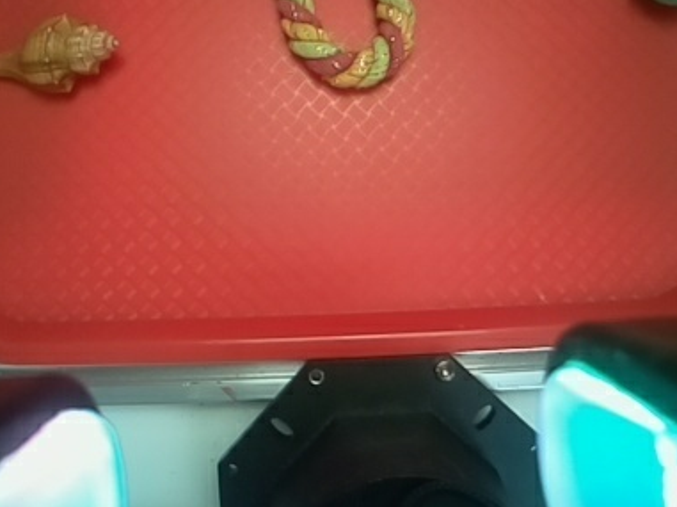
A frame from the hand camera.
The shell @ (54, 54) sits 0.247 meters from the camera.
From the viewpoint of this photo, the surface at (329, 200) is 0.277 meters away.
The z-distance from the camera to the surface at (272, 6) is 0.274 meters.
The surface at (278, 285) appears at a camera distance of 0.279 meters.
Measured from the camera, the surface at (613, 63) is 0.278 meters away.
The camera depth at the surface at (212, 353) is 0.269 meters.
